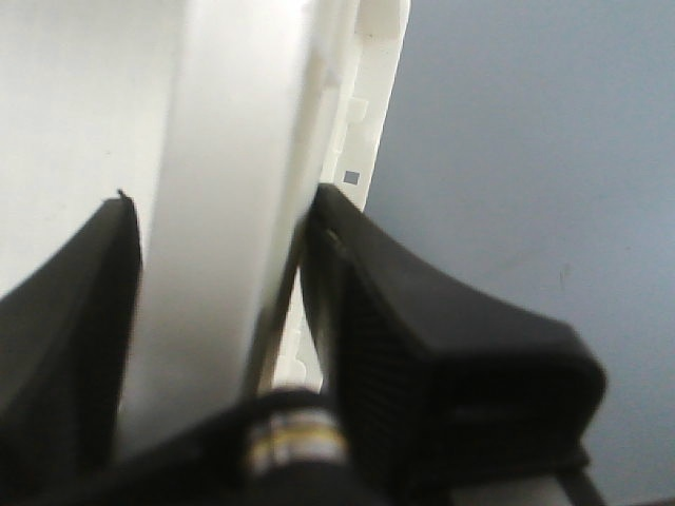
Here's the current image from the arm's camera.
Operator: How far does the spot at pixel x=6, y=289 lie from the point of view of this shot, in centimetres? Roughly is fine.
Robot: 28
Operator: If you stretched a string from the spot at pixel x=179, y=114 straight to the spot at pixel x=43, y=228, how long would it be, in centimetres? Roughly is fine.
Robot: 26
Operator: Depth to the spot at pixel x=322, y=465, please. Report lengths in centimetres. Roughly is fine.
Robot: 5
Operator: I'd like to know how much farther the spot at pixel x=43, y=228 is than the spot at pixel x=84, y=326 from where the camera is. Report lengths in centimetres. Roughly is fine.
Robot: 21
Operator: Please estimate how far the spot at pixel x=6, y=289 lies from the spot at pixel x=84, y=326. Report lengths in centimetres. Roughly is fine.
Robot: 25
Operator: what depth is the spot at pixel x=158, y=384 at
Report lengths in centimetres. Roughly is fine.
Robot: 8
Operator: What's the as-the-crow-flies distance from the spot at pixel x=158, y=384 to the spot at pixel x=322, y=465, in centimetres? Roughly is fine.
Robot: 4
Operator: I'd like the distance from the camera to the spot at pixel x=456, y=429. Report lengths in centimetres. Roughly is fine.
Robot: 6
